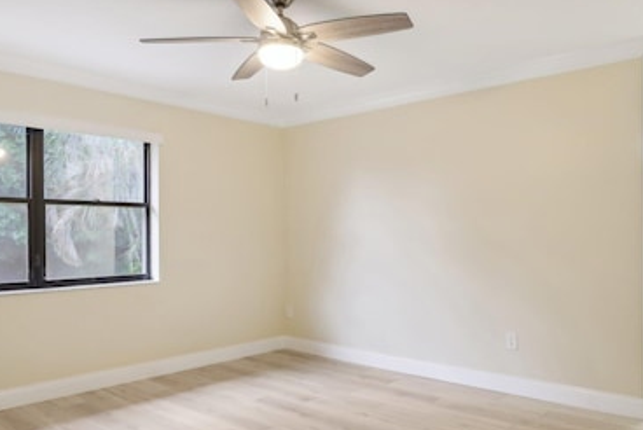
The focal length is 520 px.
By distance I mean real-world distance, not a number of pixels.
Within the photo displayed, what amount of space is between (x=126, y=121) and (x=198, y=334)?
6.55ft

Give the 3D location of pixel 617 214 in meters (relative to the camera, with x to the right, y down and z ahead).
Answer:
(2.01, 0.00, 3.55)

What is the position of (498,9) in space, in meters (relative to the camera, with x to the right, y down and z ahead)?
(1.00, -1.15, 3.01)

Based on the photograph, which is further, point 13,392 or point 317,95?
point 317,95

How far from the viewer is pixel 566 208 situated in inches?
149

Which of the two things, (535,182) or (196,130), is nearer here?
(535,182)

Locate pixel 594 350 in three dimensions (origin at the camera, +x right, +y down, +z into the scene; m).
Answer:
(1.91, 0.95, 3.61)

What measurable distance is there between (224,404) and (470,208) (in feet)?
8.00

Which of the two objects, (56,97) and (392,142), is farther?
(392,142)

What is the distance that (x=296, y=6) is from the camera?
9.67 feet

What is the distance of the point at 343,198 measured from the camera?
16.8 feet

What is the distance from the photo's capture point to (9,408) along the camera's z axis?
364cm

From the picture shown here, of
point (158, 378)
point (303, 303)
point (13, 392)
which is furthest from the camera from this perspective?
point (303, 303)

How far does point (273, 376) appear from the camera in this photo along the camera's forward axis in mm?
4464

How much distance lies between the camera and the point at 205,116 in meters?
4.99

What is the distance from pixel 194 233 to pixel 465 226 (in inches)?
95.3

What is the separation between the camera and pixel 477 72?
4158mm

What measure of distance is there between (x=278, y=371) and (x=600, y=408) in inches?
100

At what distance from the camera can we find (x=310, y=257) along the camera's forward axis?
213 inches

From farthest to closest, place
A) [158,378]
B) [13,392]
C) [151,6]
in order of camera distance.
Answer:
1. [158,378]
2. [13,392]
3. [151,6]

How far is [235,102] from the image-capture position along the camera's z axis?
5.01m

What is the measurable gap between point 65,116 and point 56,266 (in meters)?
1.16

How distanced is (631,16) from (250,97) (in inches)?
118
